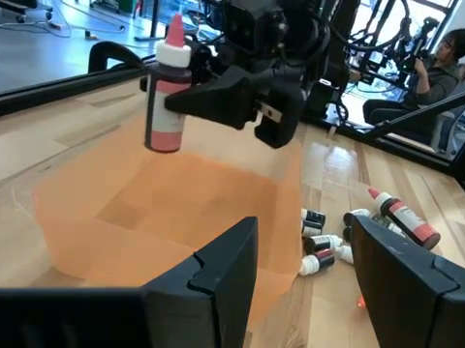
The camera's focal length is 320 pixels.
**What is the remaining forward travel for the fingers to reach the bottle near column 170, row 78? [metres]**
0.175 m or so.

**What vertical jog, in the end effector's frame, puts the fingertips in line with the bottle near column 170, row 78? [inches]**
Move the gripper 1.7 in up.

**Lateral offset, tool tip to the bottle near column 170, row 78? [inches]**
4.0 in left, roughly.

